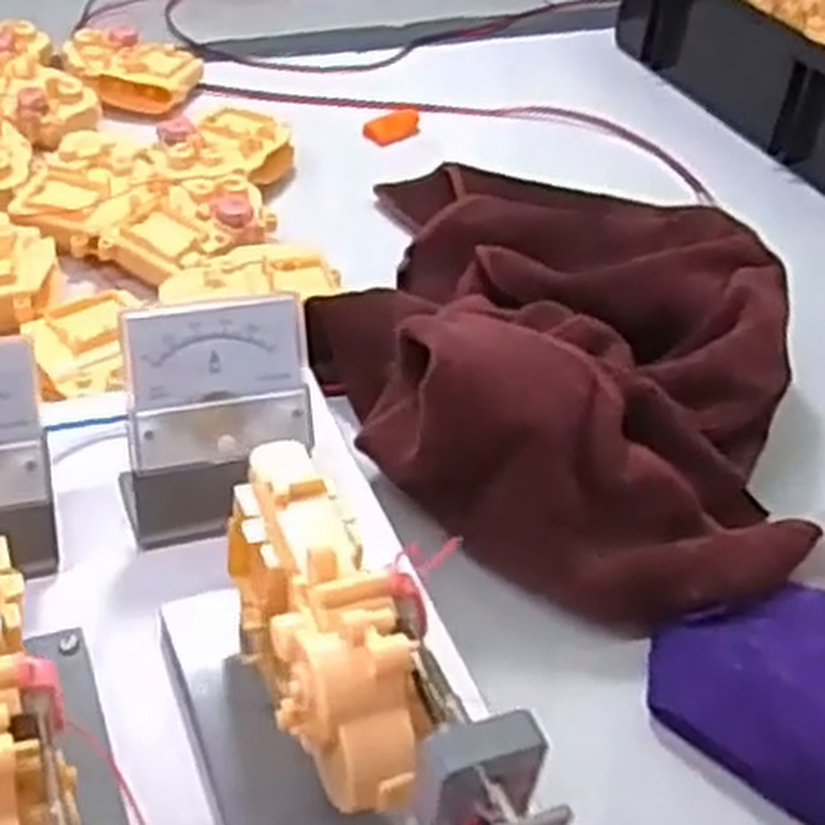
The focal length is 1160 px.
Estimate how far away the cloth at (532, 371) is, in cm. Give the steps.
Opposite edges: (311, 368), (790, 368)
Real size ≈ 23.9 cm
Size in the image = 790 - 311 = 479 px
Depth = focal length * real size / size in the image = 1160 * 23.9 / 479 = 57.9 cm
